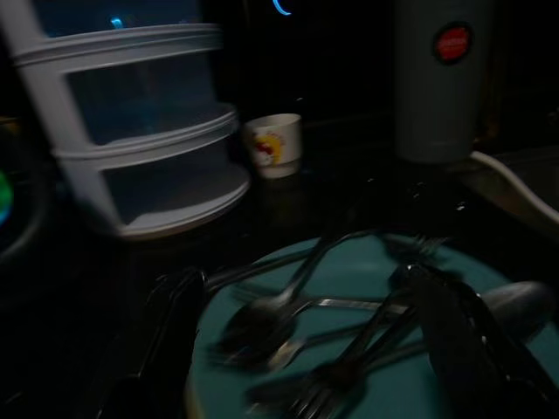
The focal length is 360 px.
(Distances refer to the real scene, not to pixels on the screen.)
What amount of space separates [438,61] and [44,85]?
0.451 m

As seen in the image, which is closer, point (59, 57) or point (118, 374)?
point (118, 374)

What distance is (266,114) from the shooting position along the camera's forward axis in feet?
1.976

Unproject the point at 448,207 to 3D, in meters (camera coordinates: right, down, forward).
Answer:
(0.187, -0.003, 0.400)

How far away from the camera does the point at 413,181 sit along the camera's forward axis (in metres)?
0.475

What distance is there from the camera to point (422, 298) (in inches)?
3.84

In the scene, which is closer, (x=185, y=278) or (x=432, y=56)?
(x=185, y=278)

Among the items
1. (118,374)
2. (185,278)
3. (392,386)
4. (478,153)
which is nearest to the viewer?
(118,374)

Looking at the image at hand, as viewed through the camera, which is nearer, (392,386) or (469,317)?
(469,317)

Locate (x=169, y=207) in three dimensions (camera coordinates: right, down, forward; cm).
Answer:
(-14.5, -0.4, 45.6)

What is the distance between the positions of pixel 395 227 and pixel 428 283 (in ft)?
0.950

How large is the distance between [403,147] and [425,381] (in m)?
0.393

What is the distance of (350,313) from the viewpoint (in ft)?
0.840

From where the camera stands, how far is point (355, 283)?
0.285 m

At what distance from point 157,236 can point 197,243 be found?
5.8 cm

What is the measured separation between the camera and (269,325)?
24.6 centimetres

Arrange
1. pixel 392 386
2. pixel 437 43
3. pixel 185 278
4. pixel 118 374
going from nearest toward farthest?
pixel 118 374
pixel 185 278
pixel 392 386
pixel 437 43

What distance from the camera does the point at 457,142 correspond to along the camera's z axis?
0.500 meters

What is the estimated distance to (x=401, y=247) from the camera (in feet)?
0.993

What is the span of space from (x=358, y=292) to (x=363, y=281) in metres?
0.014

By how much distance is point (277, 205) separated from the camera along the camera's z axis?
466mm

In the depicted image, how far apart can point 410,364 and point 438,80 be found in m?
0.380

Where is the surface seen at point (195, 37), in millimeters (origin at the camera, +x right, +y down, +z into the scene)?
(-94, -185, 379)
